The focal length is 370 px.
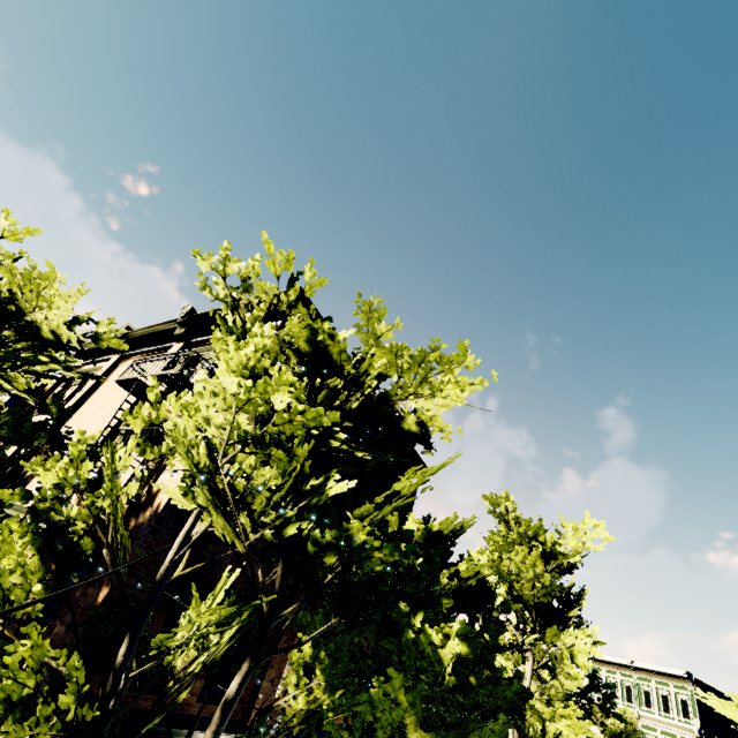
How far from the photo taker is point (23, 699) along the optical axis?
4.62 meters

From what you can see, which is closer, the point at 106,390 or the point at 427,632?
the point at 427,632

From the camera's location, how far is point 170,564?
535 centimetres

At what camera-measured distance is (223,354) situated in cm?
378

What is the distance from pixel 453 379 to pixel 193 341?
37.5 ft

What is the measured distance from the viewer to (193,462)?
4.96 m

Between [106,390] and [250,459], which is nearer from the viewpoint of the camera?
[250,459]

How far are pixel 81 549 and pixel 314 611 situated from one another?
221 inches

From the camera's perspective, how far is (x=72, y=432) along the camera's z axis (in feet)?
30.6

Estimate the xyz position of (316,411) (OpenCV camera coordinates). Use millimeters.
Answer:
(-583, 467, 4098)

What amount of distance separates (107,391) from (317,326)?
1262 centimetres

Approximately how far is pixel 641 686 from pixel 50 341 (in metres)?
56.1

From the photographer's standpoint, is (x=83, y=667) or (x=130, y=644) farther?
(x=130, y=644)

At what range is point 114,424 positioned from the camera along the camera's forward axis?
1169cm

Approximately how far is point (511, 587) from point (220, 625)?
1872 centimetres

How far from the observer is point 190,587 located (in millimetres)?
8406

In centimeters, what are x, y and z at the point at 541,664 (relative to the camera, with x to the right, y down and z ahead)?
(870, 1493, 1862)

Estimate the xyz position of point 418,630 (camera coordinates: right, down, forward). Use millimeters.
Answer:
(1087, 5795, 8188)

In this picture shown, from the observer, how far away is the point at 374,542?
4.11 meters

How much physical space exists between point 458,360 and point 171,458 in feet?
14.9

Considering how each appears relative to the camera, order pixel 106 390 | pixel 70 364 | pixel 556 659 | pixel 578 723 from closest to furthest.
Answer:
pixel 70 364
pixel 106 390
pixel 578 723
pixel 556 659

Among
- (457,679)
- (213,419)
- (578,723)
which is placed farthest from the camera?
(578,723)

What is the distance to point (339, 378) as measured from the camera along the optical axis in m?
5.62
